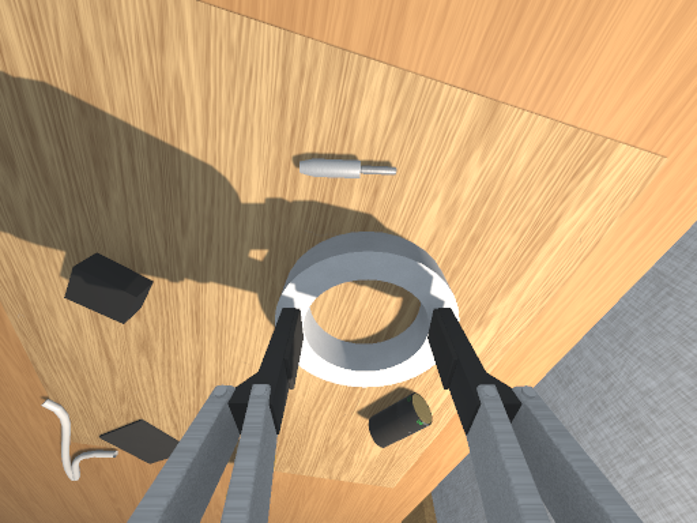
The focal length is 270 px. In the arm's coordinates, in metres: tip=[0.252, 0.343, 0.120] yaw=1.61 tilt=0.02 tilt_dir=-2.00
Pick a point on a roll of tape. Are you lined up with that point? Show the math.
Roll of tape: at (358, 264)
Going straight down, the gripper lands at: (364, 291)
Gap right in the picture ≈ -0.005 m
Gap up in the picture ≈ 0.035 m
Picture right, in the arm's axes = (cos(yaw), sin(yaw)) = (cos(1.61), sin(1.61)) = (-0.039, 0.999)
Picture up, in the arm's axes = (-sin(yaw), cos(yaw)) = (-0.999, -0.039)
Move = gap right × picture right + gap up × picture up = -0.005 × (-0.039, 0.999) + 0.035 × (-0.999, -0.039) = (-0.035, -0.006) m
Goal = tip + move = (0.252, 0.343) + (-0.035, -0.006) = (0.217, 0.337) m
Length of the move = √((-0.035)² + (-0.006)²) = 0.036 m
Lined up (within 0.02 m)? 0.036 ≥ 0.02, so no
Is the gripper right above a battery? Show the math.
Battery: at (400, 420)
Going straight down, the gripper lands at: (364, 291)
Gap right in the picture ≈ 0.033 m
Gap up in the picture ≈ -0.114 m
Picture right, in the arm's axes = (cos(yaw), sin(yaw)) = (cos(1.61), sin(1.61)) = (-0.039, 0.999)
Picture up, in the arm's axes = (-sin(yaw), cos(yaw)) = (-0.999, -0.039)
Move = gap right × picture right + gap up × picture up = 0.033 × (-0.039, 0.999) + (-0.114) × (-0.999, -0.039) = (0.113, 0.037) m
Goal = tip + move = (0.252, 0.343) + (0.113, 0.037) = (0.365, 0.380) m
Length of the move = √(0.113² + 0.037²) = 0.119 m
Lined up (within 0.02 m)? 0.119 ≥ 0.02, so no
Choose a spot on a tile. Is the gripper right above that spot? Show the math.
Tile: at (142, 441)
Going straight down, the gripper lands at: (364, 291)
Gap right in the picture ≈ -0.225 m
Gap up in the picture ≈ -0.198 m
Picture right, in the arm's axes = (cos(yaw), sin(yaw)) = (cos(1.61), sin(1.61)) = (-0.039, 0.999)
Picture up, in the arm's axes = (-sin(yaw), cos(yaw)) = (-0.999, -0.039)
Move = gap right × picture right + gap up × picture up = -0.225 × (-0.039, 0.999) + (-0.198) × (-0.999, -0.039) = (0.207, -0.217) m
Goal = tip + move = (0.252, 0.343) + (0.207, -0.217) = (0.459, 0.126) m
Length of the move = √(0.207² + (-0.217)²) = 0.300 m
Lined up (within 0.02 m)? 0.300 ≥ 0.02, so no
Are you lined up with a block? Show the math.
Block: at (108, 288)
Going straight down, the gripper lands at: (364, 291)
Gap right in the picture ≈ -0.154 m
Gap up in the picture ≈ 0.012 m
Picture right, in the arm's axes = (cos(yaw), sin(yaw)) = (cos(1.61), sin(1.61)) = (-0.039, 0.999)
Picture up, in the arm's axes = (-sin(yaw), cos(yaw)) = (-0.999, -0.039)
Move = gap right × picture right + gap up × picture up = -0.154 × (-0.039, 0.999) + 0.012 × (-0.999, -0.039) = (-0.006, -0.154) m
Goal = tip + move = (0.252, 0.343) + (-0.006, -0.154) = (0.246, 0.189) m
Length of the move = √((-0.006)² + (-0.154)²) = 0.154 m
Lined up (within 0.02 m)? 0.154 ≥ 0.02, so no
